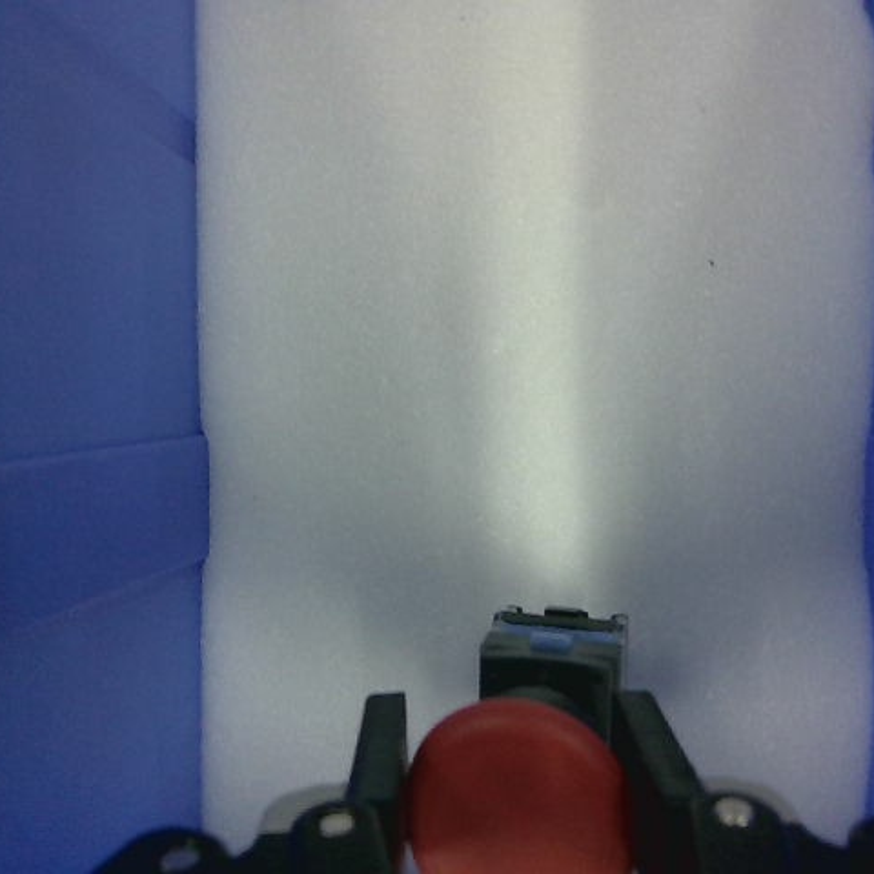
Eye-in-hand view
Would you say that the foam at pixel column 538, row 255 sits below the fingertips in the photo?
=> no
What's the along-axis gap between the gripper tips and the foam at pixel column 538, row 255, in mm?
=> 66
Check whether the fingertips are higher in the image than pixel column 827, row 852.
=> yes
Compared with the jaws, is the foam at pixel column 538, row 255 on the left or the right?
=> right
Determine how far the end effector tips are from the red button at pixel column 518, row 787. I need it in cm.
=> 2.3
